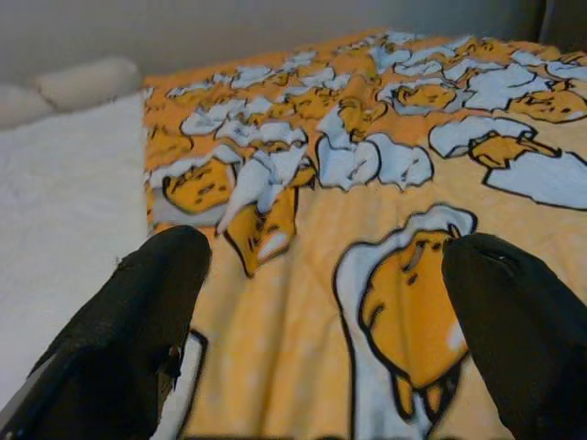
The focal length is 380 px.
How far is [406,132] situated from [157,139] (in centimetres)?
47.0

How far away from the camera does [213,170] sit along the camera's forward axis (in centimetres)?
56.7

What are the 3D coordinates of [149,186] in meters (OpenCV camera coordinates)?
(-0.228, -0.056, 0.583)

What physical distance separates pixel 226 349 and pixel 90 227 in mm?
353

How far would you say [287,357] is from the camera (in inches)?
11.13

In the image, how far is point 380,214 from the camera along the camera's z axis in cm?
40.7

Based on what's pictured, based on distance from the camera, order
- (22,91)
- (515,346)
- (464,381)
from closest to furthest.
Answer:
(515,346)
(464,381)
(22,91)

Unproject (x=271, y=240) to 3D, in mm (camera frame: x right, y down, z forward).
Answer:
(-26, 19, 384)

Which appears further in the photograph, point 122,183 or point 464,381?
point 122,183

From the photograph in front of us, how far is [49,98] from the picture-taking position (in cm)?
108.4

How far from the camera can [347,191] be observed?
1.489 feet

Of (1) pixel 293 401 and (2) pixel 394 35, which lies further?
(2) pixel 394 35

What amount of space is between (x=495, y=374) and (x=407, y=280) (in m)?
0.251

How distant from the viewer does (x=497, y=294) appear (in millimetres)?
77

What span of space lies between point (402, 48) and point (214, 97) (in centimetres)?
53.8

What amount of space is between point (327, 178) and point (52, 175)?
1.838 feet

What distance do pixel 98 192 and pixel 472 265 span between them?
25.55 inches

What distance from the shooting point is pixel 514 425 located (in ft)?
0.239

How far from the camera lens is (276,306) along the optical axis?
317 millimetres

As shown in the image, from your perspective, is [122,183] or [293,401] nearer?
[293,401]

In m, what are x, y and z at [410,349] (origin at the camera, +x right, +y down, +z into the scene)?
(0.083, 0.093, 0.276)

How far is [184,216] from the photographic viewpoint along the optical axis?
0.494m

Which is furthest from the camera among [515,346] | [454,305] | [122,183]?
[122,183]
